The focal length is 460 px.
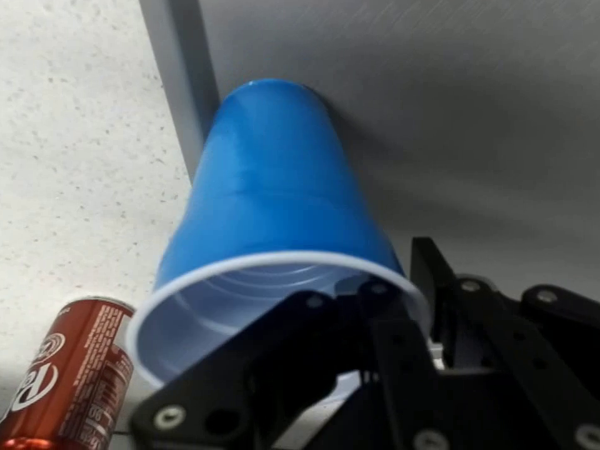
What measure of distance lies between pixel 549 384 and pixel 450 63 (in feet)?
0.543

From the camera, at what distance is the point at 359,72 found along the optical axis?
21.0 centimetres

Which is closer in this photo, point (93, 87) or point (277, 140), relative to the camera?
point (277, 140)

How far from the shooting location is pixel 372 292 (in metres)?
0.123

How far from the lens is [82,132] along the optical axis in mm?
233

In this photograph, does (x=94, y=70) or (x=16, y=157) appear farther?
(x=16, y=157)

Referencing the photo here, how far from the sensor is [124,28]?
202mm

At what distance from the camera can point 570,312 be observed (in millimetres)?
111

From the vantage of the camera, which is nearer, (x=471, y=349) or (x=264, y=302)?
(x=471, y=349)

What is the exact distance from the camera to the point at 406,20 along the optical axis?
0.645 ft

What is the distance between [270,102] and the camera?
0.192 metres

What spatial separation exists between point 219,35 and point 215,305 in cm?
11.7

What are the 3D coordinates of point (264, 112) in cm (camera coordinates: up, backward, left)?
(4.5, -18.4, 1.4)

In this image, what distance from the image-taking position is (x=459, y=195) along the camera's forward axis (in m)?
0.252

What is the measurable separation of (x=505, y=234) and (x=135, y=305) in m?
0.242

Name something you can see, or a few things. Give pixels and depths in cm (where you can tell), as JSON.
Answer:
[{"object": "tray floor", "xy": [475, 119], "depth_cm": 22.4}, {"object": "cup", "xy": [275, 175]}]

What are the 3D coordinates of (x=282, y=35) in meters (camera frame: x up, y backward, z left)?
(0.084, -0.201, 0.007)

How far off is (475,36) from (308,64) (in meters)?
0.075
